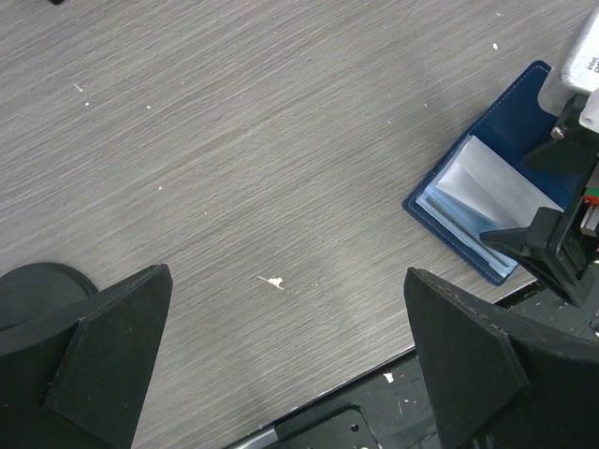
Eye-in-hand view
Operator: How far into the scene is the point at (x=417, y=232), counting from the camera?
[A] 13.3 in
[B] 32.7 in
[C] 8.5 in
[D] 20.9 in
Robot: [A] 13.3 in
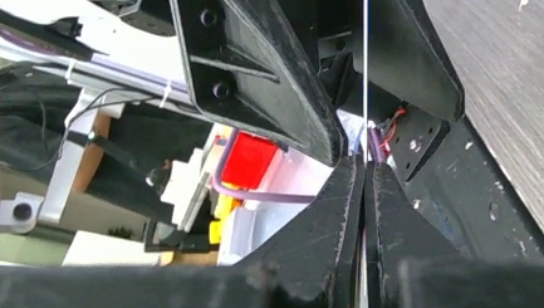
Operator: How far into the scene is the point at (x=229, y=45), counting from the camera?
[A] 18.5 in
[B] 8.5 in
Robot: [B] 8.5 in
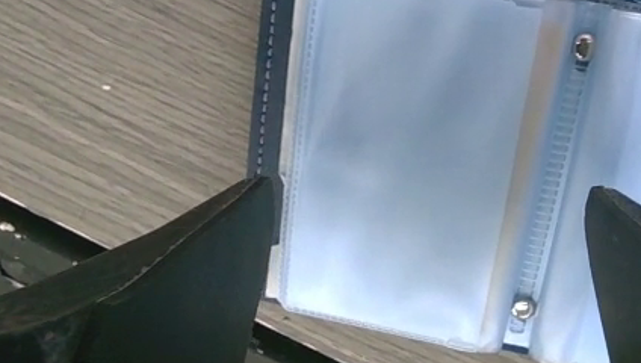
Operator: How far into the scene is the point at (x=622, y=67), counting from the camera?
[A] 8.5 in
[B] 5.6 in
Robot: [B] 5.6 in
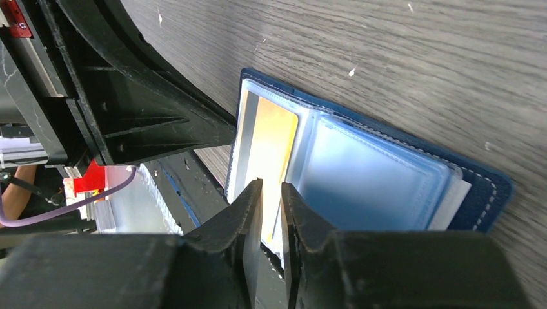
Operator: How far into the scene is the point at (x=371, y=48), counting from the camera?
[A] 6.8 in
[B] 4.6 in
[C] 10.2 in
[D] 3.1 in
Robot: [B] 4.6 in
